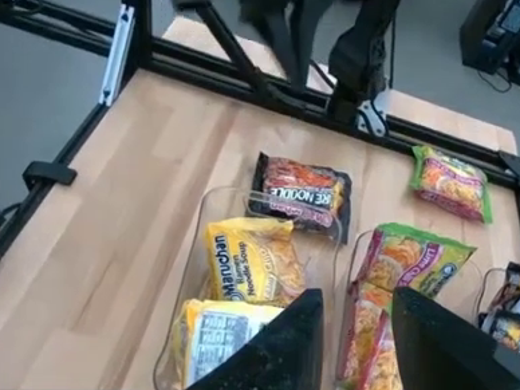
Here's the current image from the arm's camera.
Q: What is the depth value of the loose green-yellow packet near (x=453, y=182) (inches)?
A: around 29.0 in
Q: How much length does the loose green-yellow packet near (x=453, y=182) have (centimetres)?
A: around 14.7 cm
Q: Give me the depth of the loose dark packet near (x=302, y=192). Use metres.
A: around 0.634 m
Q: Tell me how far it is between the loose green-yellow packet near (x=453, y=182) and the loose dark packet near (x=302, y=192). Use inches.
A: around 10.9 in
